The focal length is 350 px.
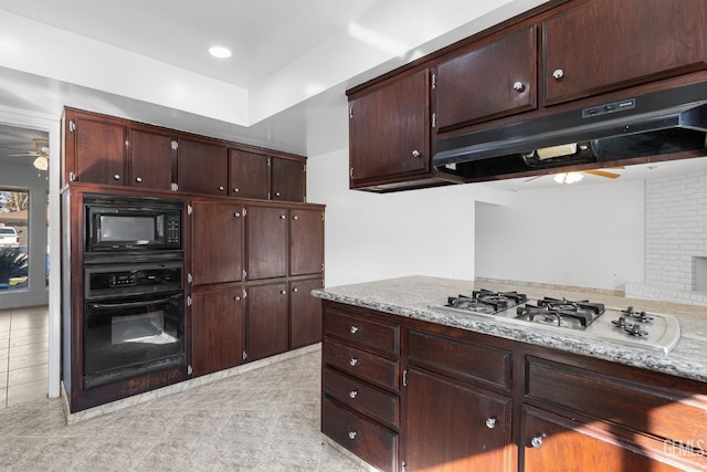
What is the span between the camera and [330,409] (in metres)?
2.15

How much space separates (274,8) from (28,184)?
257 inches

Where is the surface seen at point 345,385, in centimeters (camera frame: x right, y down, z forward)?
(-5, 88, 204)

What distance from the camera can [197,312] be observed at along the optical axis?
120 inches

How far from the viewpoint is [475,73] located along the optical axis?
5.93 ft

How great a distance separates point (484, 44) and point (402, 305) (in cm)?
139

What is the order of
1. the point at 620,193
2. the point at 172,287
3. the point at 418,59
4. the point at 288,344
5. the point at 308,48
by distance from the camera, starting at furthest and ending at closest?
the point at 620,193 → the point at 288,344 → the point at 172,287 → the point at 308,48 → the point at 418,59

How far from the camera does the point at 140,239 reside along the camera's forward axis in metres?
2.76

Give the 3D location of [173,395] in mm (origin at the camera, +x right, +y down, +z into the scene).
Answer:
(-1504, 1333, 2910)

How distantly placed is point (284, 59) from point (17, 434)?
3.19m

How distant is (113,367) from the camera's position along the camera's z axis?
2643 millimetres

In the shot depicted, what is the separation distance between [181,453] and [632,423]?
2.33 metres

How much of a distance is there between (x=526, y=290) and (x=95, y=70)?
316 cm

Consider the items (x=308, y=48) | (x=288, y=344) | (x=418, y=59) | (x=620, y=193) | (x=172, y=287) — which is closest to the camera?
(x=418, y=59)

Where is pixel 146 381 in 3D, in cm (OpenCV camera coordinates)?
(-166, 117, 279)

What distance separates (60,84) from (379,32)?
2.12 meters

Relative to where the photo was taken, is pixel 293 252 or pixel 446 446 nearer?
pixel 446 446

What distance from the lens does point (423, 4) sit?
183 cm

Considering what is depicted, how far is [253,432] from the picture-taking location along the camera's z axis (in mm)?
2379

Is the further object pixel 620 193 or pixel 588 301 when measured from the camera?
pixel 620 193

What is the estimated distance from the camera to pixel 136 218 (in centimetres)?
273

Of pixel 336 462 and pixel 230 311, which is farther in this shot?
pixel 230 311

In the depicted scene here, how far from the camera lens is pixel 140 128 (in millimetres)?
3057
